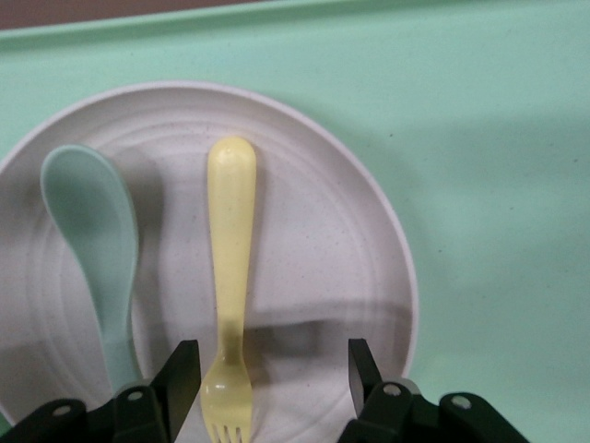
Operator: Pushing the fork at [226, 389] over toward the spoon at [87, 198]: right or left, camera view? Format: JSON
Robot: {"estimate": "left"}
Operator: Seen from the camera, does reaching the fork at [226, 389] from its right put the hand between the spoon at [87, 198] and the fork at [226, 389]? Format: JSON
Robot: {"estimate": "no"}
